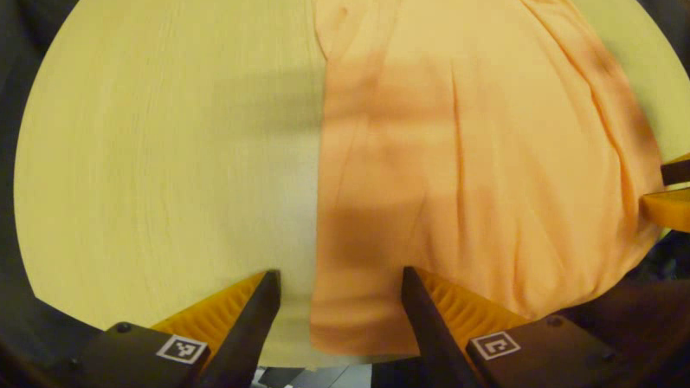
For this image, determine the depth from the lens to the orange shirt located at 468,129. The z-distance from the camera to the orange shirt located at 468,129 is 0.16 m.
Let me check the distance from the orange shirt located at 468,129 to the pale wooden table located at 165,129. A straight line from the orange shirt located at 468,129 to the pale wooden table located at 165,129 would be 0.22 m long.
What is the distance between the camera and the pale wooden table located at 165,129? Measured from the camera, the pale wooden table located at 165,129 is 0.17 m away.
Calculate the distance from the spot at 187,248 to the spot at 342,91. Measured in 3D, the distance from the spot at 187,248 to the spot at 342,91 is 0.16 m.
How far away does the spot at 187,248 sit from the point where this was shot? The spot at 187,248 has a depth from the camera of 0.17 m.
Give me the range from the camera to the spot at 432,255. From the viewpoint of this photo, the spot at 432,255 is 0.16 m away.
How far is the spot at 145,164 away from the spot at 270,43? From the spot at 145,164 to the spot at 270,43 it is 0.14 m.
